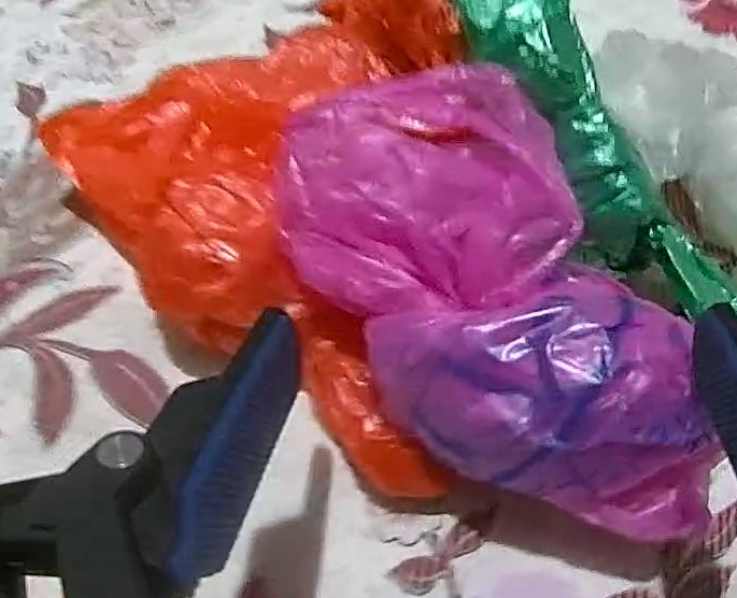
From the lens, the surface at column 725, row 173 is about 6.6 inches away.
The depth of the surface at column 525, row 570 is 5.5 inches.
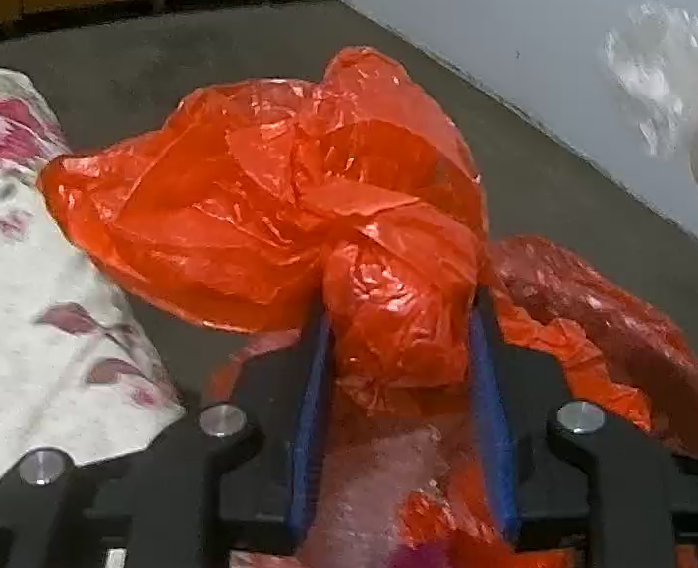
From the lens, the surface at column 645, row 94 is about 7.1 inches away.
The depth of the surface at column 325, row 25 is 72.7 inches.
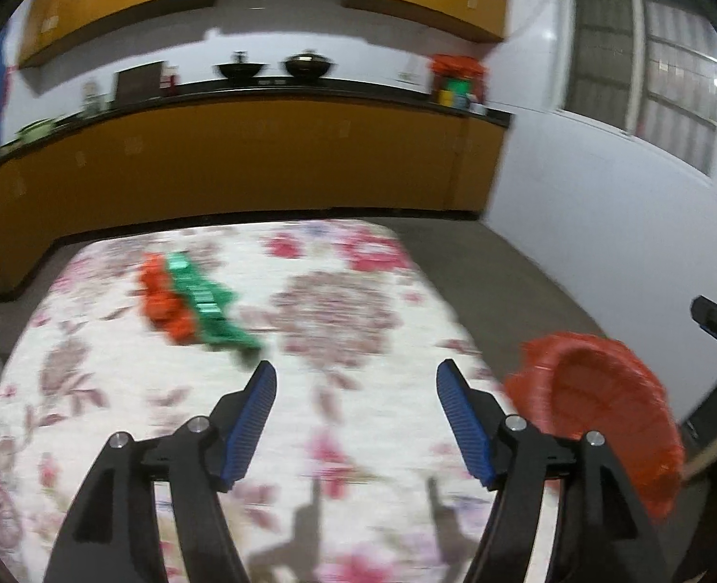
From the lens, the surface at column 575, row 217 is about 50.0 inches away.
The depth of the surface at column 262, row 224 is 17.1 inches.
